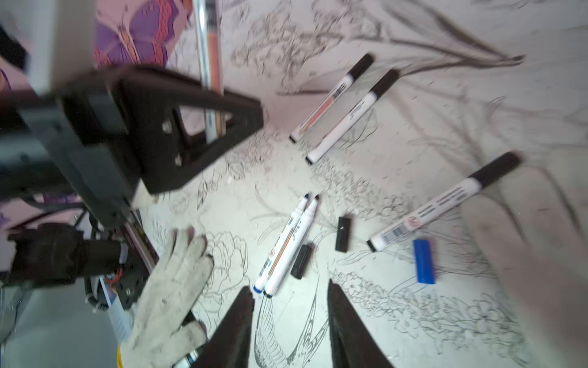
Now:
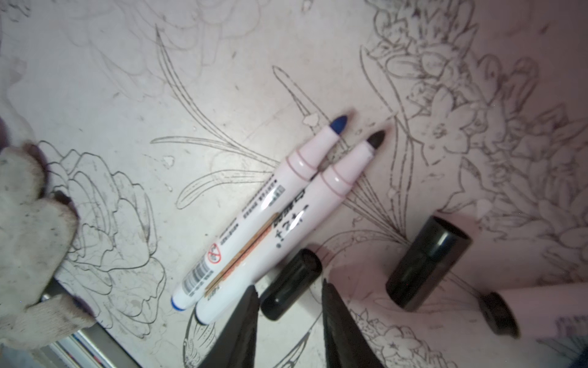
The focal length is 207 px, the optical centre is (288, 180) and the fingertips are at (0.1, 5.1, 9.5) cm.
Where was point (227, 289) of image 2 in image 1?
[277, 271]
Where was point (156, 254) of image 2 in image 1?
[247, 272]
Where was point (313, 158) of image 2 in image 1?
[300, 207]
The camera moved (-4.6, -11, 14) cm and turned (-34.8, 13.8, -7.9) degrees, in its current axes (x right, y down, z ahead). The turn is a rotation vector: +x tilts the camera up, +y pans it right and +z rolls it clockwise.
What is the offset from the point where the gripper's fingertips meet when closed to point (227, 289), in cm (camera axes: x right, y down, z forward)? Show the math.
Match in image 1: (277, 271)
Lens distortion: small
Without the rotation = (277, 271) rotated by (34.8, -13.8, 7.9) degrees = (223, 134)
Parallax in y = 134 - 289 = -155 px
Pixels from centre = 134 - 180 = -46 px
Depth = (focal length * move down - pixels from centre * move ahead) / parallax = (207 * (-11) - (-46) * 14) / (-155) = (-2277 - (-644)) / (-155) = -1633 / (-155) = 10.5 cm
Right of the camera ~ -3.2 cm
Down from the camera ~ 5.2 cm
From the fingertips = (right, down, depth) - fingertips = (-3.2, 5.2, 10.5) - (0.1, 5.1, 9.5) = (-3.3, 0.1, 1.0) cm
If I closed now, would that point be between the fingertips? maybe
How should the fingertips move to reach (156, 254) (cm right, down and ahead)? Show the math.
Match in image 1: (247, 272)
Lens distortion: small
Without the rotation = (247, 272) rotated by (34.8, -13.8, 7.9) degrees = (191, 132)
Parallax in y = 132 - 254 = -122 px
Pixels from centre = 132 - 180 = -48 px
Depth = (focal length * move down - pixels from centre * move ahead) / parallax = (207 * (-11) - (-48) * 14) / (-122) = (-2277 - (-672)) / (-122) = -1605 / (-122) = 13.2 cm
Right of the camera ~ -8.4 cm
Down from the camera ~ 4.4 cm
From the fingertips = (right, down, depth) - fingertips = (-8.4, 4.4, 13.2) - (0.1, 5.1, 9.5) = (-8.5, -0.7, 3.7) cm
If I closed now, would that point be between the fingertips? no
